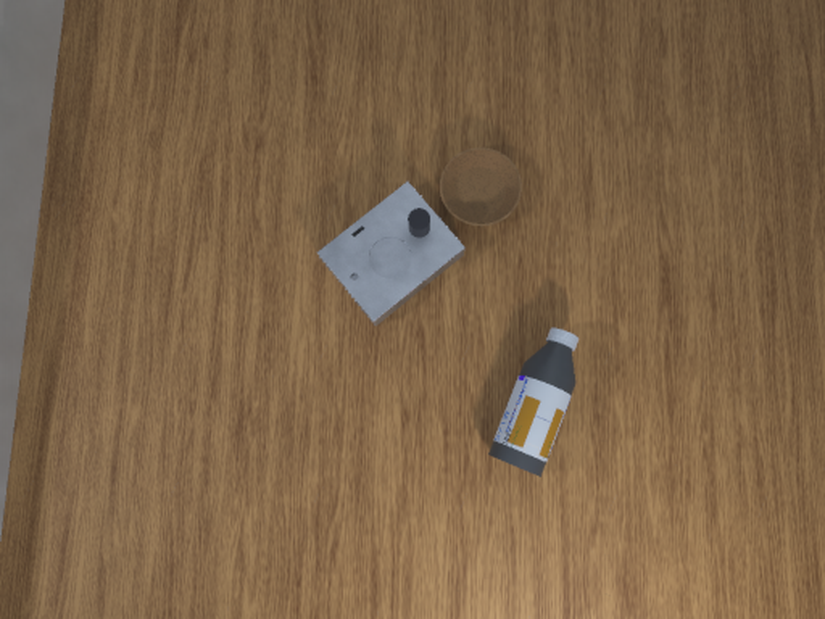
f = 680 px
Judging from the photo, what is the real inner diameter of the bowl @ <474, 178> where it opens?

about 8 cm

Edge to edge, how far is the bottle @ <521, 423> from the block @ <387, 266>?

about 12 cm

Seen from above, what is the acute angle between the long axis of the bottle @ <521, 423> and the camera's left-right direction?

about 67 degrees

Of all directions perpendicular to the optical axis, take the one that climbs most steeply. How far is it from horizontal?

about 10 degrees

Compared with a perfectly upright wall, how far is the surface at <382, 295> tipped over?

about 90 degrees

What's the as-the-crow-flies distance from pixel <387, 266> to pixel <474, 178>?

about 14 cm

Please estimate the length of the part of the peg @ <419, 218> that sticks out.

about 3 cm

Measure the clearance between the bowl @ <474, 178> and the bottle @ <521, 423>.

about 12 cm

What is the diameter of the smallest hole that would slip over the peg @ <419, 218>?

about 2 cm

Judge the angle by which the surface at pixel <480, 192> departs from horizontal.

about 0 degrees

